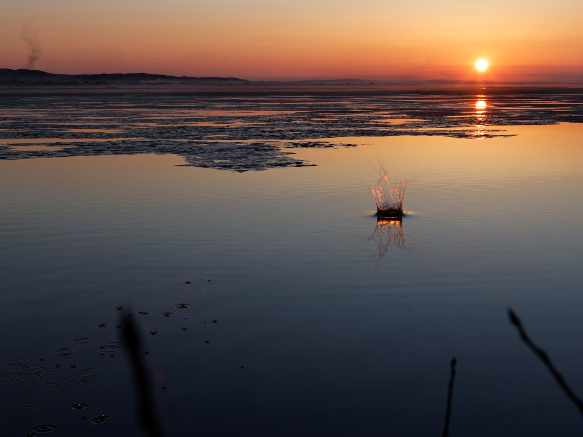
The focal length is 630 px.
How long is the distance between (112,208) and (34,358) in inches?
329

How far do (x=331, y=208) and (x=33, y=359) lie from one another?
355 inches

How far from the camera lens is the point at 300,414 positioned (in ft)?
18.7

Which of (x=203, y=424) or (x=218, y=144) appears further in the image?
(x=218, y=144)

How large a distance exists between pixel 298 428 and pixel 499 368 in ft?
7.65

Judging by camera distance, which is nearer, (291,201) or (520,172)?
(291,201)

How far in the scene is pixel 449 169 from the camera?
68.3 feet

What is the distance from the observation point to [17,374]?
642cm

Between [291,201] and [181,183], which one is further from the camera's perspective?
[181,183]

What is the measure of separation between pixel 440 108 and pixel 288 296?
6090 centimetres

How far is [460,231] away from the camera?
12.4 meters

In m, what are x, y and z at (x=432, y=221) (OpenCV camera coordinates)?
(2.96, 0.07, 13.31)

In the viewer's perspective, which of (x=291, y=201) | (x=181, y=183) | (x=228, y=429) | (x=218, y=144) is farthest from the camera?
(x=218, y=144)

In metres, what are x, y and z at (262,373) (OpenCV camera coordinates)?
(-0.30, 1.59, 6.48)

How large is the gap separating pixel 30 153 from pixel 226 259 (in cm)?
1815

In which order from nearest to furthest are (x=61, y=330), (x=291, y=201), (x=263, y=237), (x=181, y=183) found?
(x=61, y=330) < (x=263, y=237) < (x=291, y=201) < (x=181, y=183)

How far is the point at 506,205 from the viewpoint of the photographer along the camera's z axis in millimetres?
14621

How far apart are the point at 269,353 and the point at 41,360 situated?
2.44 meters

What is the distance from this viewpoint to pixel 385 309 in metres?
8.21

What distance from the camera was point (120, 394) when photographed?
612 cm

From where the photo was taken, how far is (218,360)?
678cm

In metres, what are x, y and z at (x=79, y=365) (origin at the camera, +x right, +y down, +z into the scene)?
(-2.22, 1.55, 6.63)

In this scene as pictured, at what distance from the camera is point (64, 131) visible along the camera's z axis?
3634 centimetres
